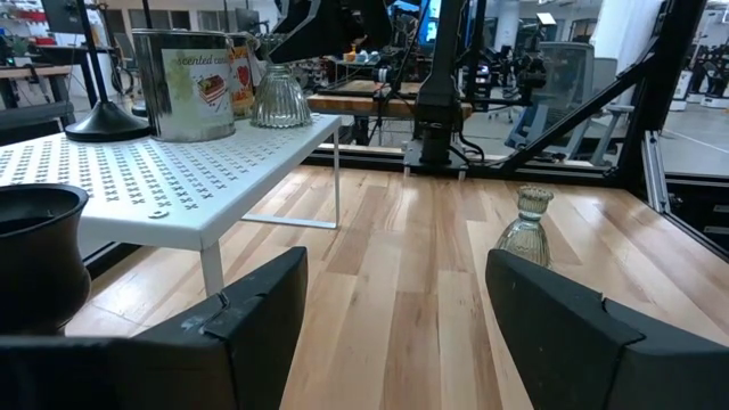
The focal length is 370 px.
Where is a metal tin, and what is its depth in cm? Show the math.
Pixel: (183, 57)
Opposite edges: (143, 87), (229, 81)
Apparent size = √((229 - 143)² + (87 - 81)²) = 86 px
Real size ≈ 7.7 cm
Depth = focal length × real size / apparent size = 370 × 7.7 / 86 = 33.1 cm
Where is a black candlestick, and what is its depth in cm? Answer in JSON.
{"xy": [107, 125], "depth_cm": 34.7}
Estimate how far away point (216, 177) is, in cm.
25.2
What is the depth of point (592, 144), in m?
2.07
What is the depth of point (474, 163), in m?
0.74
